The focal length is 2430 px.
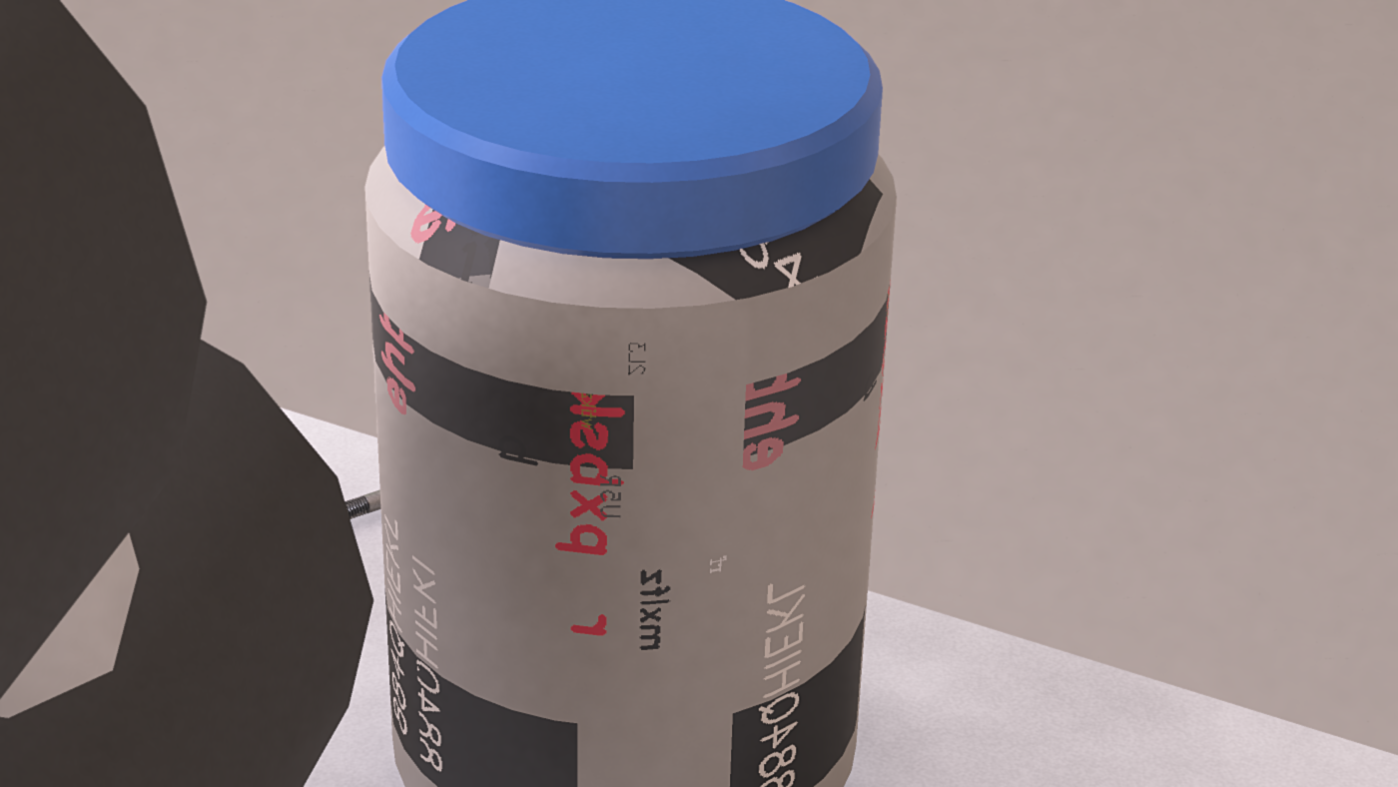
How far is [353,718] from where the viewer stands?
442 millimetres

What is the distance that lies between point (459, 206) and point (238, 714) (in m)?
0.091

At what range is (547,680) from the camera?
37.7 cm

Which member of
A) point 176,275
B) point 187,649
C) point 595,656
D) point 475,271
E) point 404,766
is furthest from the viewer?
point 404,766

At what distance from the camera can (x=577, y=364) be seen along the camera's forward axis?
34.7 centimetres

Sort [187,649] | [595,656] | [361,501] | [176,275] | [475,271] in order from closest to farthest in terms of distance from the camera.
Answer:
1. [176,275]
2. [187,649]
3. [475,271]
4. [595,656]
5. [361,501]

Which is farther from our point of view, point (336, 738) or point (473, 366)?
point (336, 738)

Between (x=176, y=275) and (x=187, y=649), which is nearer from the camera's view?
(x=176, y=275)

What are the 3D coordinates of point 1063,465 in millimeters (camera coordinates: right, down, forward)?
(319, 63, 2131)

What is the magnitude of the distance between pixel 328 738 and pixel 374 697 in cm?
12.1

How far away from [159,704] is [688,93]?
0.429 feet

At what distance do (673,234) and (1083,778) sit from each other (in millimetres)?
148

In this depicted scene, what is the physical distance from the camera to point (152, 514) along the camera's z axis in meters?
0.284

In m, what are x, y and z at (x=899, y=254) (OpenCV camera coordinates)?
(0.203, -0.141, 2.472)

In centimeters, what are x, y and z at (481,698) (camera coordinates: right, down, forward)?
(-3.4, 4.8, 38.5)

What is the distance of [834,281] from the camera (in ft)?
1.165

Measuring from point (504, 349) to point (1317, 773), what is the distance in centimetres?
17.9

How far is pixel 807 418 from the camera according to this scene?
1.193 feet

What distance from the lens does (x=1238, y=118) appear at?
109.65 inches

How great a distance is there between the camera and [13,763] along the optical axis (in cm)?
25.0

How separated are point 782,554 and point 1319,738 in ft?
0.422

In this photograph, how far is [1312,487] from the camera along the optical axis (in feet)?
6.924
